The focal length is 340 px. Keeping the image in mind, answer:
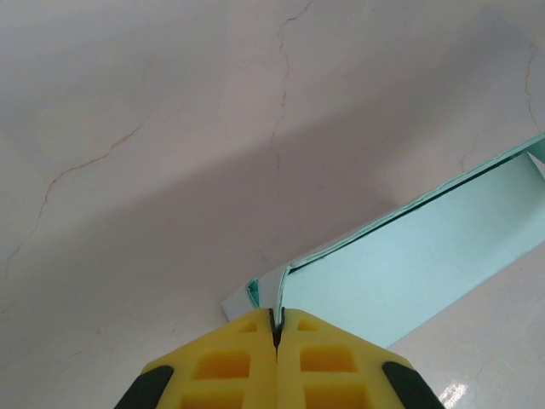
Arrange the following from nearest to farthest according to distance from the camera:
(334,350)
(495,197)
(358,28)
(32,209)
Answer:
(334,350)
(495,197)
(32,209)
(358,28)

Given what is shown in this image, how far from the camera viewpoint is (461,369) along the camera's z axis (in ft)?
0.719

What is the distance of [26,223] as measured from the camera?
209mm

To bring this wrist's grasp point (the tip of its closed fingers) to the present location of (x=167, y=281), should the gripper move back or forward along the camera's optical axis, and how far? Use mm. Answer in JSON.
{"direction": "forward", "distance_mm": 116}

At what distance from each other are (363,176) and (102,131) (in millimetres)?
201

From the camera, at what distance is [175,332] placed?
199 mm

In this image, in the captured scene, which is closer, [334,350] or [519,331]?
[334,350]

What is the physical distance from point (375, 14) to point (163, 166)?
0.923 ft

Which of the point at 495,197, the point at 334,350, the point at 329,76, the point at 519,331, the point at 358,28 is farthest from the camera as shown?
the point at 358,28

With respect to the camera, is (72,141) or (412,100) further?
(412,100)

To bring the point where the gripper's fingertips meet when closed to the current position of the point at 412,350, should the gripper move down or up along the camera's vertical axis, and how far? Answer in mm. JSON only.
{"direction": "down", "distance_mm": 61}

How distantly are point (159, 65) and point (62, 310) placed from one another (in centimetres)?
19.9

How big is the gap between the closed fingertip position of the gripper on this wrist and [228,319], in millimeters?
122

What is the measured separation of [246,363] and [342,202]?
195mm

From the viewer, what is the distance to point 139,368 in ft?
0.616

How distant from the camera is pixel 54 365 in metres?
0.182

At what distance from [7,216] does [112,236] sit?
66mm

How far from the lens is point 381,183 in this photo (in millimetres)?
268

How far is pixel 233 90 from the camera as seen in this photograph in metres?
0.281

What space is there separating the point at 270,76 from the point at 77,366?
254 millimetres

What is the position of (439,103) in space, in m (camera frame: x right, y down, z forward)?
(0.159, -0.096, 0.317)

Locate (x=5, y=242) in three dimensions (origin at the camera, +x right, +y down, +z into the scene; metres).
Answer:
(-0.164, 0.023, 0.203)

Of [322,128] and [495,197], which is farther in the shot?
[322,128]

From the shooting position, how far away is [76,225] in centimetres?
21.4

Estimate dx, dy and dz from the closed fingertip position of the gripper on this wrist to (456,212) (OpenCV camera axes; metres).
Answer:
(0.077, -0.031, 0.050)

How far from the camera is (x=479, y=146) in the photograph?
0.303 meters

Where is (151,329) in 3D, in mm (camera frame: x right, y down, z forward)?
(-72, 74, 197)
